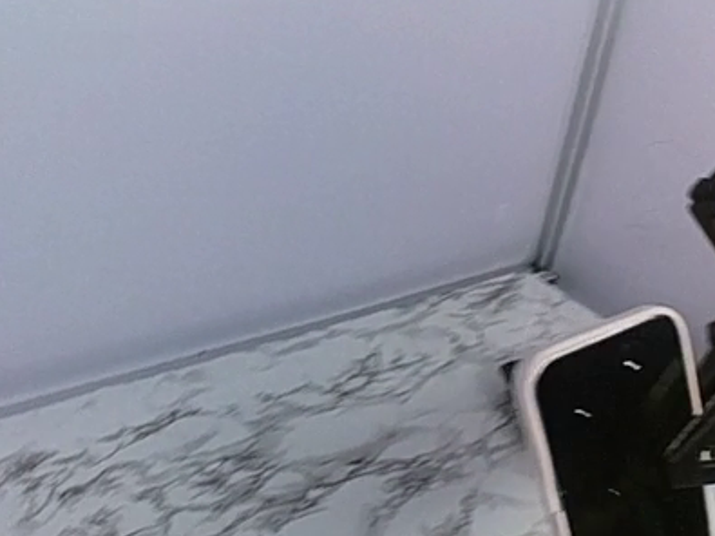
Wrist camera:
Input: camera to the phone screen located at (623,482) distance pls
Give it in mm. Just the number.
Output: 215
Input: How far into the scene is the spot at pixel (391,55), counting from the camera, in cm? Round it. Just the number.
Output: 62
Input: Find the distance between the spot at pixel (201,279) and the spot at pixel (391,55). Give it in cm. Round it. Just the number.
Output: 31
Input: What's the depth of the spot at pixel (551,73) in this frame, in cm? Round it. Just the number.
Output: 77
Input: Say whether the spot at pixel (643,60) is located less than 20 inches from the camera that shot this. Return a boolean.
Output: False
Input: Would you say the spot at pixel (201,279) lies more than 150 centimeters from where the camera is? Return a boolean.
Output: False
